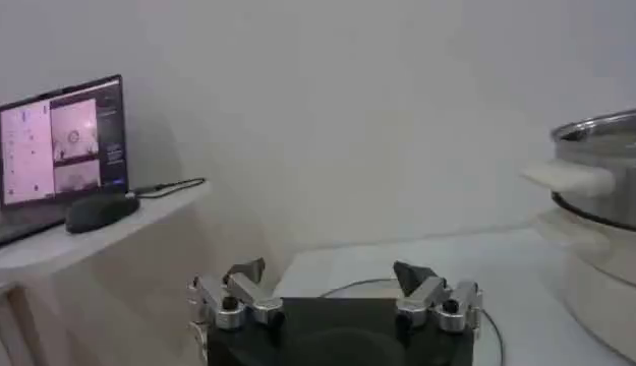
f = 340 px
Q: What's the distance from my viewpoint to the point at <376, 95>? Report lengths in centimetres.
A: Roughly 68.0 cm.
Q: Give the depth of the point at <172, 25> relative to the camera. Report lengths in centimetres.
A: Roughly 74.1 cm.
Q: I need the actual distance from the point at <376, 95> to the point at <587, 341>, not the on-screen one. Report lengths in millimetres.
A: Roughly 502 mm.
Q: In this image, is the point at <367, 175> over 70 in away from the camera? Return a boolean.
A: False
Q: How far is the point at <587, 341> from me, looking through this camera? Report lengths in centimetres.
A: Roughly 37.1 cm.
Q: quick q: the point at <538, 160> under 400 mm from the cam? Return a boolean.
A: False
